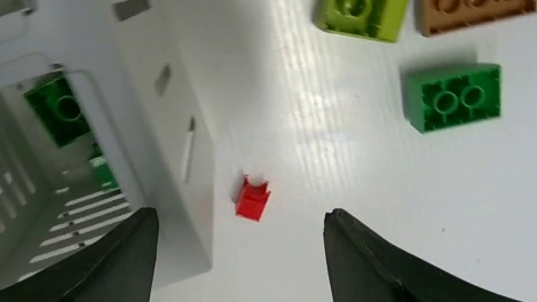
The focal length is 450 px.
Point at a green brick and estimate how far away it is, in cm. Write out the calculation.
Pixel: (455, 95)
Opposite edges: (449, 66), (459, 125)
Apparent size = √((459 - 449)² + (125 - 66)²) = 60 px
Actual size ≈ 3.5 cm
Depth = focal length · actual size / apparent size = 450 · 3.5 / 60 = 26.2 cm
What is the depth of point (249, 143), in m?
0.283
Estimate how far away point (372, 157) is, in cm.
29.0
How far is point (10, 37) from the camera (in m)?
0.128
